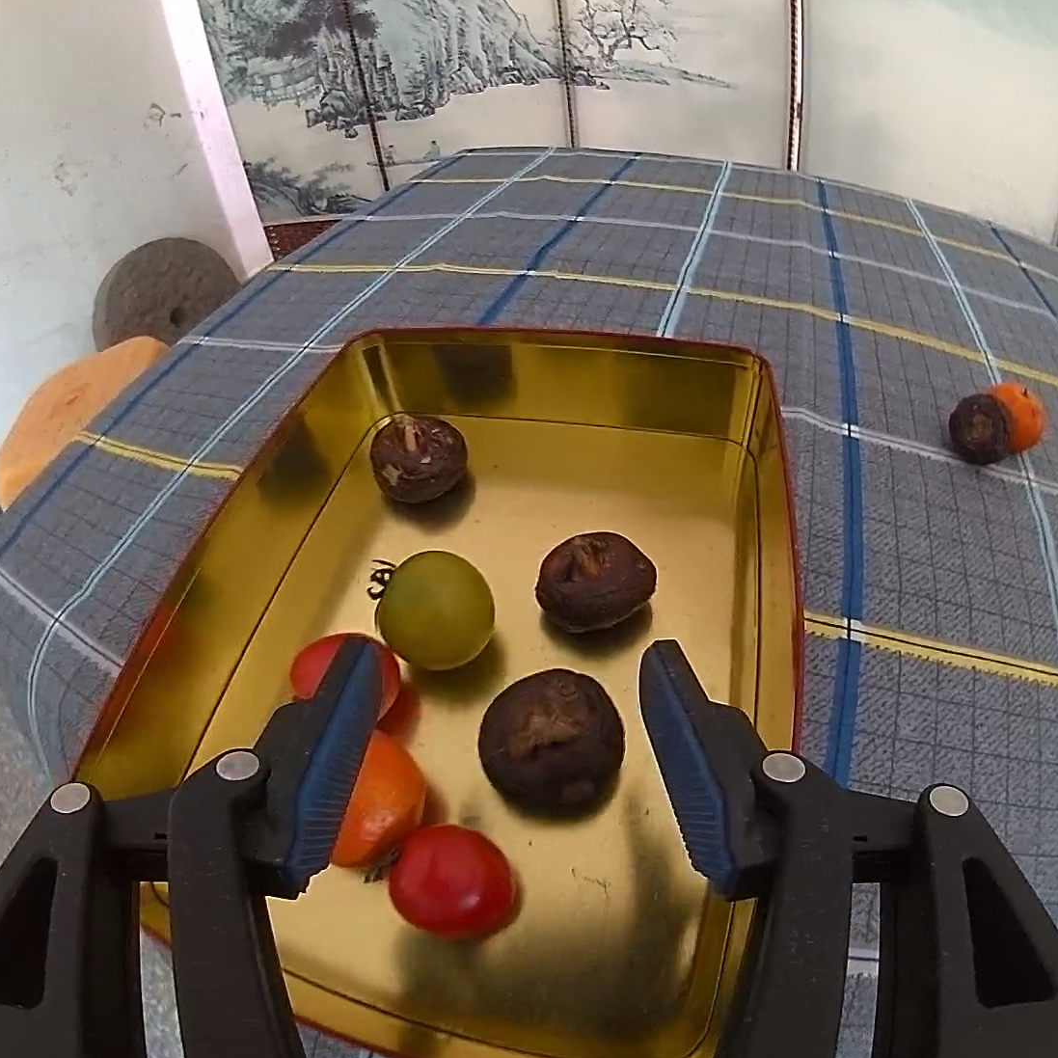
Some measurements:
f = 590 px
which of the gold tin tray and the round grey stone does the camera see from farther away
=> the round grey stone
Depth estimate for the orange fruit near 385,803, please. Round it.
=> approx. 5 in
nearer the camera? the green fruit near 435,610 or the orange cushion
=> the green fruit
